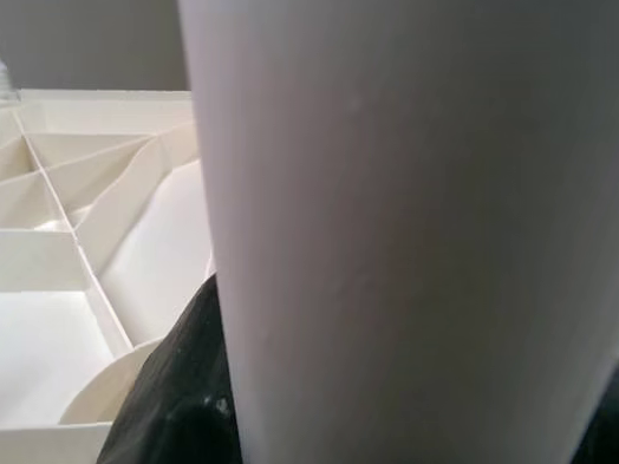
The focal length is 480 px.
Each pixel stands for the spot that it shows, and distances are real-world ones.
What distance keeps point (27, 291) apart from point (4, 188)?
2.49 inches

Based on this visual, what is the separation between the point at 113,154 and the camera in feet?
1.03

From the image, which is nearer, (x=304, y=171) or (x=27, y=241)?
(x=304, y=171)

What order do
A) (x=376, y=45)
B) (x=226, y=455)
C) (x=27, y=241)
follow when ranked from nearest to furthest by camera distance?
(x=376, y=45) → (x=226, y=455) → (x=27, y=241)

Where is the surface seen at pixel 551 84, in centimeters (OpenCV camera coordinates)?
(2.1, -1.3, 4.1)

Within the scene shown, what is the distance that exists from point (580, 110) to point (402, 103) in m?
0.02

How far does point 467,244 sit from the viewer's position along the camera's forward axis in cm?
4.7

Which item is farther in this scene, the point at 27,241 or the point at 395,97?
the point at 27,241

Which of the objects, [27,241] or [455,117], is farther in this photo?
[27,241]

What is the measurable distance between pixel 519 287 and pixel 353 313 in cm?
1.8

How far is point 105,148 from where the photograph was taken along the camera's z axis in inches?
12.99

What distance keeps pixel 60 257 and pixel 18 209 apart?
63mm

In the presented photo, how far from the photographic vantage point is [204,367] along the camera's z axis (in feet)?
0.21

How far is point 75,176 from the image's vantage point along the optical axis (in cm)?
29.7

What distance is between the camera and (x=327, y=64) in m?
0.04

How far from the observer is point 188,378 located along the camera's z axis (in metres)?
0.06

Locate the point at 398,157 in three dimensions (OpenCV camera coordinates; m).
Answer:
(0.008, -0.007, 0.044)

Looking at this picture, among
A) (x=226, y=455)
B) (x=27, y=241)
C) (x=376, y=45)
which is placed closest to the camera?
(x=376, y=45)

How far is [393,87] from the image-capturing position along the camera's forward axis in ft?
0.14

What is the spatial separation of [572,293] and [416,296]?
17mm

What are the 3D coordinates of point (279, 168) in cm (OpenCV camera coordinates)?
(-0.3, -0.7, 4.9)

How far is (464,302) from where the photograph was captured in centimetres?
5.0

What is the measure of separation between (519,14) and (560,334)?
3.5 centimetres
